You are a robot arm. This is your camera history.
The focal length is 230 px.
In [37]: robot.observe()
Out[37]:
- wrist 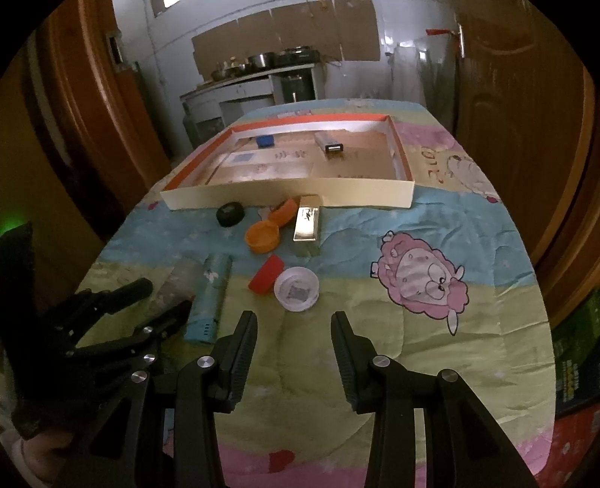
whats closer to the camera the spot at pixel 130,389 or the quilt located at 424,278 The spot at pixel 130,389
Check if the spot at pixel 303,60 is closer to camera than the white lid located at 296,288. No
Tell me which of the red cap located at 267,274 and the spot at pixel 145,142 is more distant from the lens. The spot at pixel 145,142
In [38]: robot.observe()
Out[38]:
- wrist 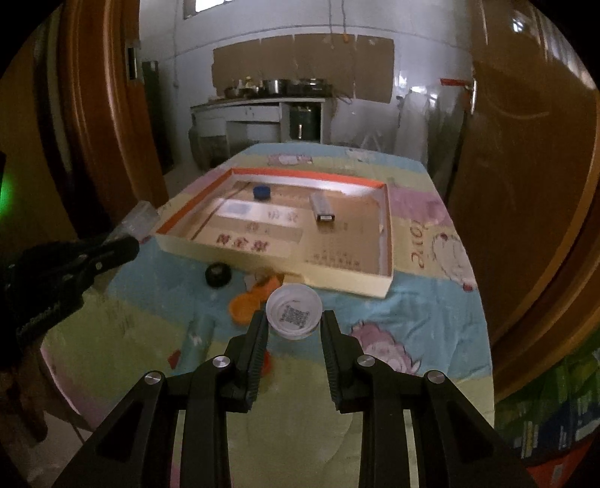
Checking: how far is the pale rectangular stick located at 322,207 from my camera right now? Approximately 32.7 centimeters
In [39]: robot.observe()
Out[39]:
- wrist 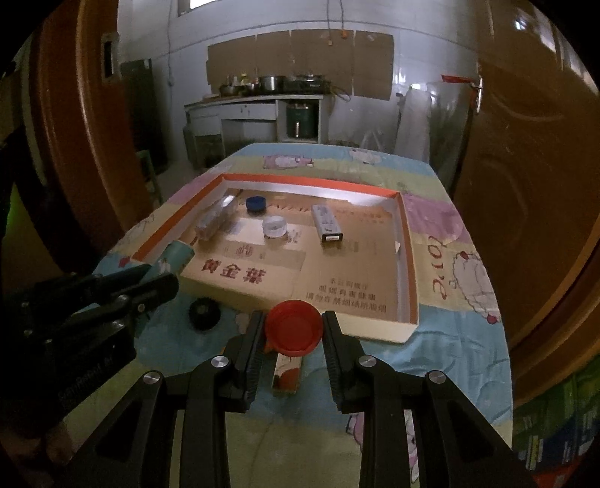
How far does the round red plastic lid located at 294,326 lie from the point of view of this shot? Approximately 11.4 centimeters
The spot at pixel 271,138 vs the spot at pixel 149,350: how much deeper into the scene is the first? Approximately 165.6 centimeters
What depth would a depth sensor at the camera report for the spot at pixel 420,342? Approximately 17.6 centimeters
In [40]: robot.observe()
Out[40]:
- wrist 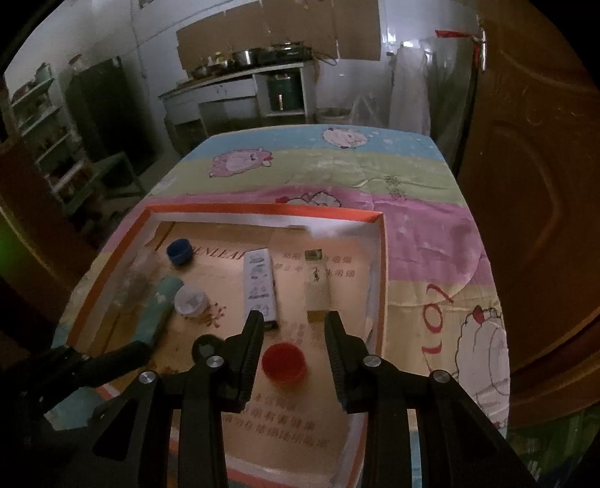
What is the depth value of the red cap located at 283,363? Approximately 14.8 centimeters
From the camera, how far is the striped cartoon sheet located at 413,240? Approximately 21.9 centimeters
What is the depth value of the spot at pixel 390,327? Approximately 16.7 centimeters
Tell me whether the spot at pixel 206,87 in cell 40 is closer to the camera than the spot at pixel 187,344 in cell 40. No
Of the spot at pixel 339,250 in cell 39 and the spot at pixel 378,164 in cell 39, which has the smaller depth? The spot at pixel 339,250 in cell 39
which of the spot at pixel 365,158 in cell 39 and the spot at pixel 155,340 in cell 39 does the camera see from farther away The spot at pixel 365,158 in cell 39
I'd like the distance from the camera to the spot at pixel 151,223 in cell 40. Approximately 27.7 centimeters
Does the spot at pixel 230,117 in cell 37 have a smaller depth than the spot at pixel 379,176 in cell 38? No
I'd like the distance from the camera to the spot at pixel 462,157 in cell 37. Approximately 26.3 centimeters
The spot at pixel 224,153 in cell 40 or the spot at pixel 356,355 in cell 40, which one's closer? The spot at pixel 356,355 in cell 40
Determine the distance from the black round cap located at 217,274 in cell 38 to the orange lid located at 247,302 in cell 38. Approximately 5.5 centimeters
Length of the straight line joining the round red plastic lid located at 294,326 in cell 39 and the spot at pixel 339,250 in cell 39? Approximately 16.2 centimeters
